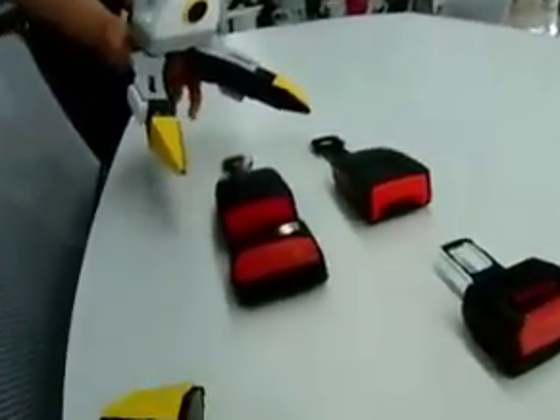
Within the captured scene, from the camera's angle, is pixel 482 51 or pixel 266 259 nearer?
pixel 266 259

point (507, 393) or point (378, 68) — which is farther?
point (378, 68)

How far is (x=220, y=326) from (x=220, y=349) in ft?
0.054

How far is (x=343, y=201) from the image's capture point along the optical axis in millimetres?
300

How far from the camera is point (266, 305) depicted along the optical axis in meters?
0.221

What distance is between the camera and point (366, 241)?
0.252 meters

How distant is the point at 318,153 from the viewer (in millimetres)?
376

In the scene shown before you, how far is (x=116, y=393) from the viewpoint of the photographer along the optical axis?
184mm

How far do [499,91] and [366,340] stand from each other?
45.5 centimetres

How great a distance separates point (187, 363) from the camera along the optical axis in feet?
0.640

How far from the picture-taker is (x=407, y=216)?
26.8 centimetres

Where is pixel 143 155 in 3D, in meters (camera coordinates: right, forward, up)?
(-0.164, 0.461, 0.060)

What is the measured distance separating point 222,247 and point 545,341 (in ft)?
0.673

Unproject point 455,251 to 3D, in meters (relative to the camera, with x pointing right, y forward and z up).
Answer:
(0.100, 0.220, -0.025)

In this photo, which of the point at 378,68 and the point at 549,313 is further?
the point at 378,68

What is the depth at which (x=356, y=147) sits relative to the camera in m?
0.379

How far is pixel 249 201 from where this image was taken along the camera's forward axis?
0.845 ft

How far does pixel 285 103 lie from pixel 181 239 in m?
0.156

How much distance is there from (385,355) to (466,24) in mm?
1330

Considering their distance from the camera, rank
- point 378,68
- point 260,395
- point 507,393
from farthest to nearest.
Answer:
point 378,68
point 260,395
point 507,393

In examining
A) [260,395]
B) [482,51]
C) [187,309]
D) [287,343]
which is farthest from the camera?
[482,51]

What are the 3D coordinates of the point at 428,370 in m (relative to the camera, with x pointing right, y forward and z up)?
(0.062, 0.163, -0.073)

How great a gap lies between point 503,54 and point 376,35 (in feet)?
1.330
